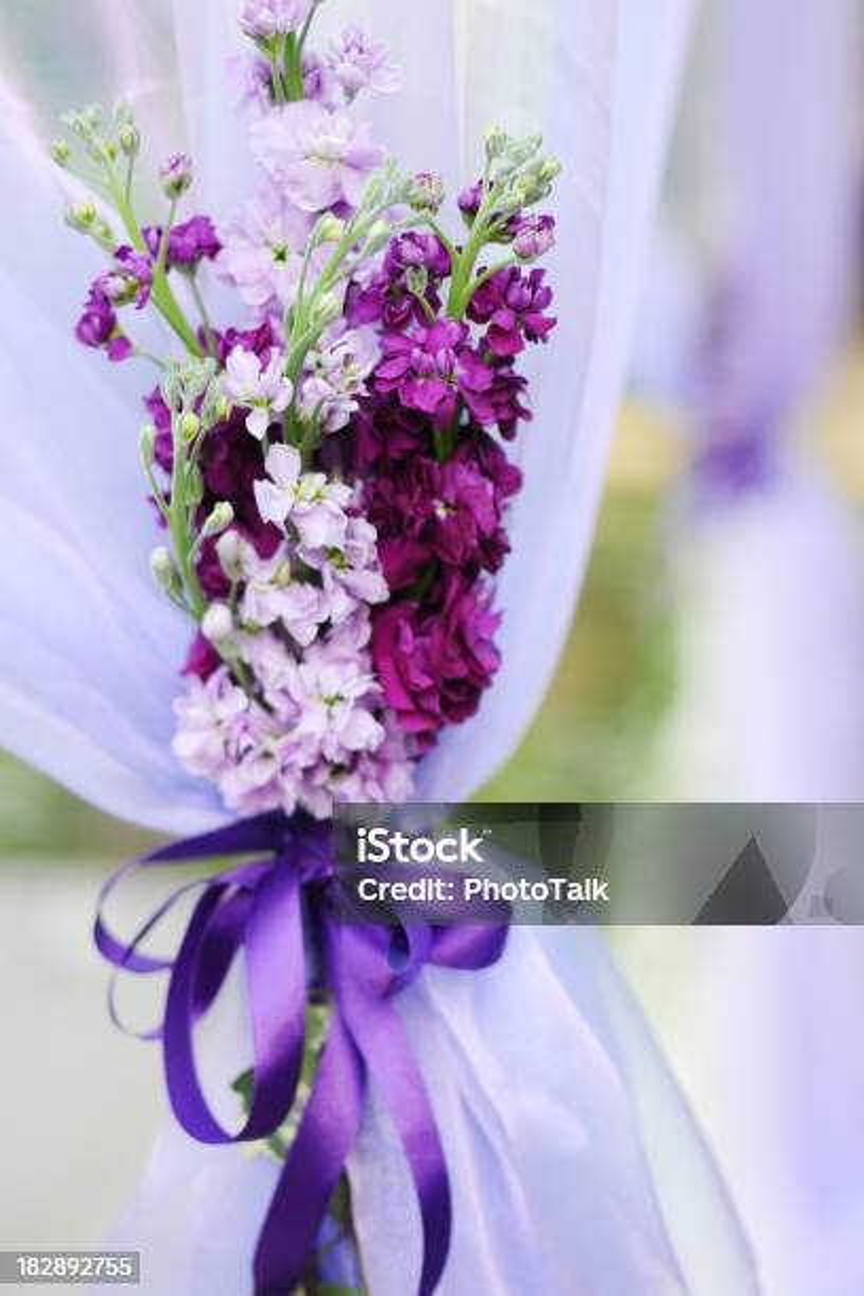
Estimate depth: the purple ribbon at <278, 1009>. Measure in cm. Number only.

93.7

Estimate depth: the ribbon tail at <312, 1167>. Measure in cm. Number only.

94.8

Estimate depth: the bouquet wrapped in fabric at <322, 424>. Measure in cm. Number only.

87.8

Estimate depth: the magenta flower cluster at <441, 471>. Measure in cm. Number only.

88.6

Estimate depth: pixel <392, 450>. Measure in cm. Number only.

88.8

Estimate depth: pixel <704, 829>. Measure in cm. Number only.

97.6

